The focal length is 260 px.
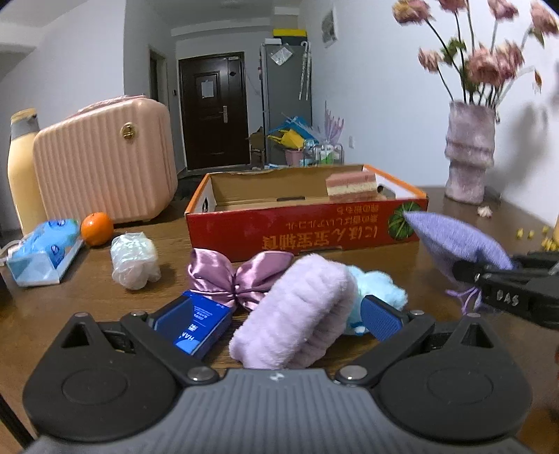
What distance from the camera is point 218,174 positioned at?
1.626 feet

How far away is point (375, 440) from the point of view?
3.6 centimetres

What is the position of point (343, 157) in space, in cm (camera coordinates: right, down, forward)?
(51.7, -60.6, 197.8)

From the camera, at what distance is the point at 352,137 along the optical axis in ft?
5.757

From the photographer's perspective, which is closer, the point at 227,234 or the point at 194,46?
the point at 227,234

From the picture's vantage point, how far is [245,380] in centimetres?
5.7

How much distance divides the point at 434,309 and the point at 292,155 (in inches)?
100.02

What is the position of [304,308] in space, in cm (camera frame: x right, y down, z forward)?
(1.6, 4.6, 15.7)

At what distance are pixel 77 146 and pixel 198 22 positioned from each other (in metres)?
4.458

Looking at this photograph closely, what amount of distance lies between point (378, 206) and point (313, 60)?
9.105 ft

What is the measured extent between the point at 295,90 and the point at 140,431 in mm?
3126

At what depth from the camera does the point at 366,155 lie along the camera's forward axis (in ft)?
5.172

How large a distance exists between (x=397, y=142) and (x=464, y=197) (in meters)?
0.796

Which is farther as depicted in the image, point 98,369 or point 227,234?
point 227,234

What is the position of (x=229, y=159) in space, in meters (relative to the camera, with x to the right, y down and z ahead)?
(-0.895, -1.377, 4.651)

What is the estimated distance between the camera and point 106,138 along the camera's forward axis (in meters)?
0.368

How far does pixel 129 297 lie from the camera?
26.4 centimetres

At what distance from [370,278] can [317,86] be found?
2.755 metres

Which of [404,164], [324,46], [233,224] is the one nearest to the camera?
[233,224]

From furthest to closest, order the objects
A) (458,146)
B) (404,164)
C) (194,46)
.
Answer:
(194,46) → (404,164) → (458,146)

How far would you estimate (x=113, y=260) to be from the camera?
0.850 ft

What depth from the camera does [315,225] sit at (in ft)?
1.043

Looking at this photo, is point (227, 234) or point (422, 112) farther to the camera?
point (422, 112)
